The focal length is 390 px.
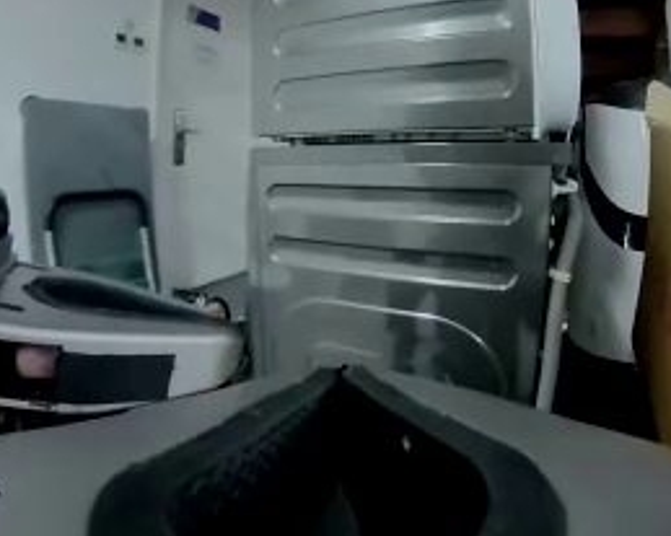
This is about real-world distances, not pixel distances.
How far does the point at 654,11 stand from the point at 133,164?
2.647 metres

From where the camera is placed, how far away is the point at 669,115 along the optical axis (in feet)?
1.591

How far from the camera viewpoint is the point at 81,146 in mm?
1453

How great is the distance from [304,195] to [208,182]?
6.575 ft

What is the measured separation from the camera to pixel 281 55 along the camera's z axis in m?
0.576

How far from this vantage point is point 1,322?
0.341 feet

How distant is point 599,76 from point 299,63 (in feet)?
6.476

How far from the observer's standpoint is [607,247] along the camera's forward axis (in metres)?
0.985

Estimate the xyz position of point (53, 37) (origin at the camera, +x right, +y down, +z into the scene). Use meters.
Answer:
(-1.325, -0.997, 1.353)

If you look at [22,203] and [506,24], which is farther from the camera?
[22,203]

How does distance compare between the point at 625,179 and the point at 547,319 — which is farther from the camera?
the point at 625,179

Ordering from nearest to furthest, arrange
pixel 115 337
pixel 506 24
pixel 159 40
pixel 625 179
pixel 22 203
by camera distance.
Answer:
pixel 115 337 → pixel 506 24 → pixel 625 179 → pixel 22 203 → pixel 159 40

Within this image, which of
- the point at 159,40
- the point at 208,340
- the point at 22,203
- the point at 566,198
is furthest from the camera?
the point at 159,40

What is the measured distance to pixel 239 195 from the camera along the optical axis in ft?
8.888

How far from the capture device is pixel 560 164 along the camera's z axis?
0.455 m

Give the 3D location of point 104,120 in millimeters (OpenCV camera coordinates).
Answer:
(-1057, -630, 1527)

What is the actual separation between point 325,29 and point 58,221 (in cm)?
146.3

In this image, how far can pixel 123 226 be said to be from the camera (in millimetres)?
1721

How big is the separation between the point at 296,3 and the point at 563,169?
48.7cm

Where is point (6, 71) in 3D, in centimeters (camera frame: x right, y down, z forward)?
(-142.4, -76.5, 122.6)

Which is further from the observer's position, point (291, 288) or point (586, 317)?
point (586, 317)

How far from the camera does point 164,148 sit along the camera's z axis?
2076 mm

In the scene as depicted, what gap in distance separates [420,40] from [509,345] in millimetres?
457
